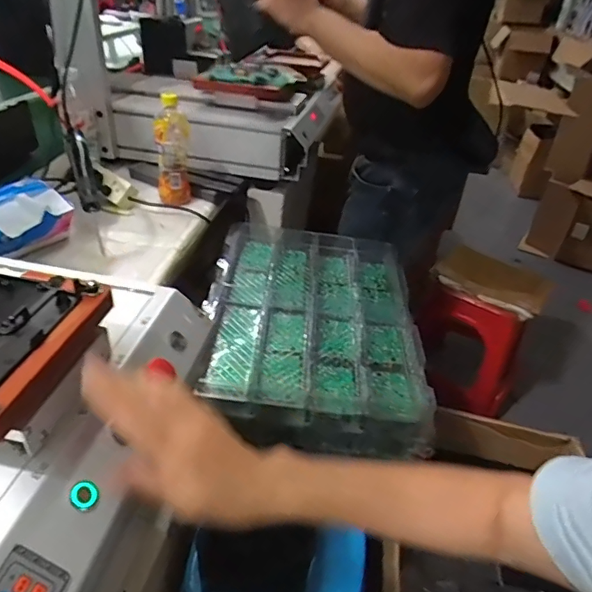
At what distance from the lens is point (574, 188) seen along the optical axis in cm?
180.0

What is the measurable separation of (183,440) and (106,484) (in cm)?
7.0

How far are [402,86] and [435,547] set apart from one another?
65.8 centimetres

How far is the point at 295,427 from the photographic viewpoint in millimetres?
714

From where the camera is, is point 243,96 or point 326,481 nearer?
point 326,481

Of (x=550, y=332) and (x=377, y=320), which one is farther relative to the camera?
(x=550, y=332)

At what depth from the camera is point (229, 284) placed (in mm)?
879

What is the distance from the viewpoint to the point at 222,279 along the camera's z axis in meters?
0.885

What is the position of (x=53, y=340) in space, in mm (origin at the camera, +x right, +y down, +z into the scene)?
(-186, 34, 371)

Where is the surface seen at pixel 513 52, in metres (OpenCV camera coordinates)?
(0.990, -1.107, 2.205)

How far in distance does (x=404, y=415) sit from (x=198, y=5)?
1062 millimetres

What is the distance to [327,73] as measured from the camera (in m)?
1.292

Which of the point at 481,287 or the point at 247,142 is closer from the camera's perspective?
the point at 247,142

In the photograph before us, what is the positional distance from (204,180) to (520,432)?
0.867m

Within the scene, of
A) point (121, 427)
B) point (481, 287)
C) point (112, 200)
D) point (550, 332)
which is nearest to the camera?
point (121, 427)

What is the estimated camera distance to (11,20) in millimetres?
1633

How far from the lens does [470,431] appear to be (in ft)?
3.539

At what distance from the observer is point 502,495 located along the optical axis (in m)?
0.425

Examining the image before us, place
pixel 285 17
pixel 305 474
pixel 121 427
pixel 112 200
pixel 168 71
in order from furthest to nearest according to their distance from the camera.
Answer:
pixel 168 71 → pixel 112 200 → pixel 285 17 → pixel 305 474 → pixel 121 427

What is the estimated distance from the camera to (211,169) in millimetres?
1055

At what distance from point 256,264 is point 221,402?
14.18 inches

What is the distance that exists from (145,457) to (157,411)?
33 mm

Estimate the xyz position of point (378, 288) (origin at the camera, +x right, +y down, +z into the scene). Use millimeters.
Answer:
(163, -16, 960)
